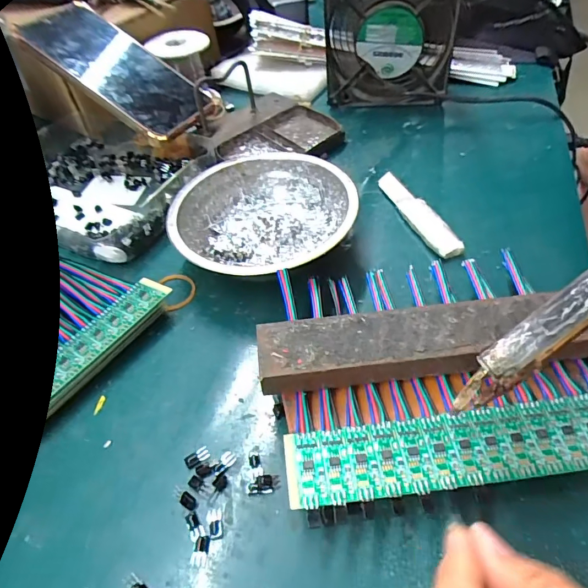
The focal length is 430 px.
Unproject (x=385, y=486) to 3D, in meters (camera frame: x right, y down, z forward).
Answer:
(0.040, 0.084, 0.189)

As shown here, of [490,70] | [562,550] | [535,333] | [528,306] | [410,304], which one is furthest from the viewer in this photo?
[490,70]

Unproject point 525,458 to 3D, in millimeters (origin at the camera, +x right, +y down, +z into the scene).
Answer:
(104, 73, 193)

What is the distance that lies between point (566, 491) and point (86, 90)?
435mm

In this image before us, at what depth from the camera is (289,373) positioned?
204 millimetres

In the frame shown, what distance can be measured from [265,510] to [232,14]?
0.654 meters

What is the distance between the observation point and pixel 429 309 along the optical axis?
8.76 inches

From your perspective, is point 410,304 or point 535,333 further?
point 410,304

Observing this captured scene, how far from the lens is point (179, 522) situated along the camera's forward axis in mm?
203

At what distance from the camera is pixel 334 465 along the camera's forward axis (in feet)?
0.642

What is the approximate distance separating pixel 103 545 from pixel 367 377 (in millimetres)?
145

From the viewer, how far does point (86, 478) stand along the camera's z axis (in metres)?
0.220

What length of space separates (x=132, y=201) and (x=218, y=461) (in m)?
0.250

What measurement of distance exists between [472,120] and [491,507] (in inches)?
13.63

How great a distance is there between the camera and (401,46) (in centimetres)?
40.1

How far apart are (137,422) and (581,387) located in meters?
0.229

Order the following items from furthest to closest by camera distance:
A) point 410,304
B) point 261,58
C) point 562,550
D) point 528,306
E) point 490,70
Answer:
point 261,58, point 490,70, point 410,304, point 528,306, point 562,550

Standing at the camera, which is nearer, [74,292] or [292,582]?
[292,582]

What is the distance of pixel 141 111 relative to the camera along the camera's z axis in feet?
1.199

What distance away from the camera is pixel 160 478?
0.704ft

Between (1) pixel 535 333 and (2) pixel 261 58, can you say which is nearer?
(1) pixel 535 333

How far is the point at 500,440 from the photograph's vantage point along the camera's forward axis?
19.9 cm

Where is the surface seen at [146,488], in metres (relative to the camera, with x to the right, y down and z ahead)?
(-0.072, 0.095, 0.212)
